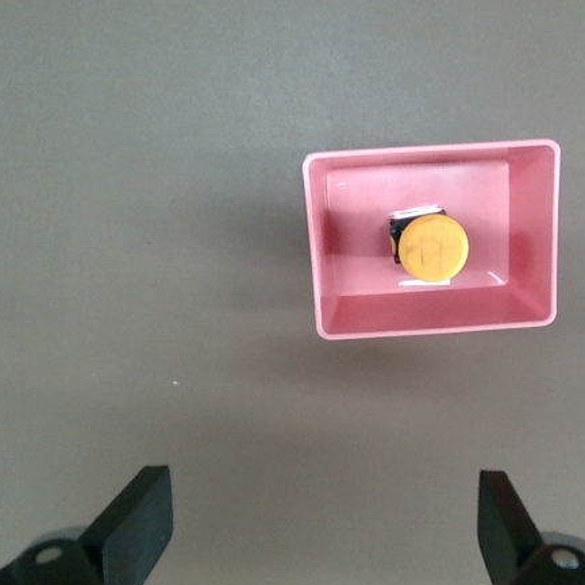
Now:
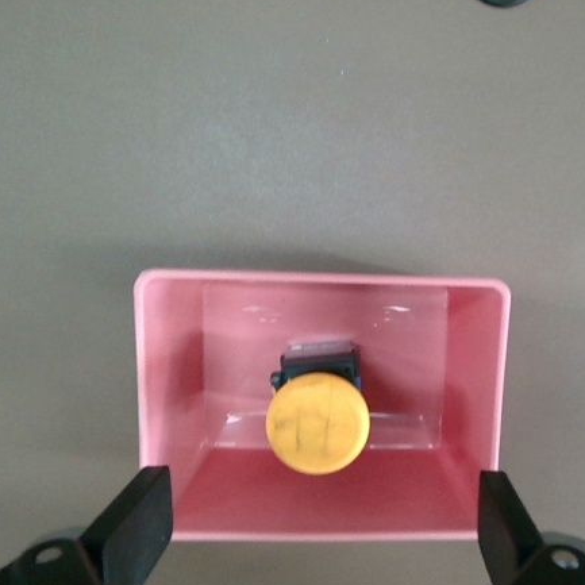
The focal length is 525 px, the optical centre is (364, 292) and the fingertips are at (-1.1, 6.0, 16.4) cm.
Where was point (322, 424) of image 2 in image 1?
[437, 247]
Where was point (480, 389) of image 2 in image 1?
[540, 229]
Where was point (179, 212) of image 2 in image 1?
[303, 121]
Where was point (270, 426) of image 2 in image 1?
[403, 251]
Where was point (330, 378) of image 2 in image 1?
[440, 216]
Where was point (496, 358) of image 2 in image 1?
[551, 203]
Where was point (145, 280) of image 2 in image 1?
[309, 160]
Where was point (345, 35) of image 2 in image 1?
out of view
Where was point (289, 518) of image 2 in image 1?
[413, 322]
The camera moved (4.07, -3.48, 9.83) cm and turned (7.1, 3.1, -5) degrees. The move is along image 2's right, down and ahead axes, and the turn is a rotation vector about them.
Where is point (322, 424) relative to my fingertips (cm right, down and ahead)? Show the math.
Same point in image 1: (437, 247)
Lens distortion: small
With the camera's turn undone = (437, 247) rotated by (-7.1, -3.1, 5) degrees = (409, 317)
Parallax in y = 317 - 424 = -107 px
Pixels from centre = 317 - 292 = 25 px
Depth = (focal length * move down - pixels from centre * move ahead) / parallax = (525 * (-3.48) - 25 * 9.83) / (-107) = (-1827 - 245.75) / (-107) = -2072.75 / (-107) = 19.4 cm
Right of the camera = (x - centre x) * depth / focal length = (322 - 364) * 19.4 / 525 = -1.6 cm
Down from the camera = (y - centre y) * depth / focal length = (424 - 292) * 19.4 / 525 = 4.9 cm
From the fingertips = (right, down, depth) - fingertips = (-1.6, 4.9, 19.4) - (-1.1, 6.0, 16.4) = (-0.5, -1.1, 3.0) cm
Would the fingertips close on that exact spot? no
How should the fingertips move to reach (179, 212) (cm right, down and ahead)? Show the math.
Same point in image 1: (303, 121)
Lens distortion: small
With the camera's turn undone = (303, 121) rotated by (-7.1, -3.1, 5) degrees = (288, 184)
Parallax in x = 288 - 179 = 109 px
Pixels from centre = 288 - 364 = -76 px
Depth = (focal length * move right - pixels from centre * move ahead) / parallax = (525 * 4.07 - (-76) * 9.83) / 109 = (2136.75 - (-747.08)) / 109 = 2883.83 / 109 = 26.5 cm
Right of the camera = (x - centre x) * depth / focal length = (179 - 364) * 26.5 / 525 = -9.3 cm
Down from the camera = (y - centre y) * depth / focal length = (212 - 292) * 26.5 / 525 = -4.0 cm
From the fingertips = (right, down, depth) - fingertips = (-9.3, -4.0, 26.5) - (-1.1, 6.0, 16.4) = (-8.2, -10.0, 10.1) cm
Would the fingertips close on that exact spot? no
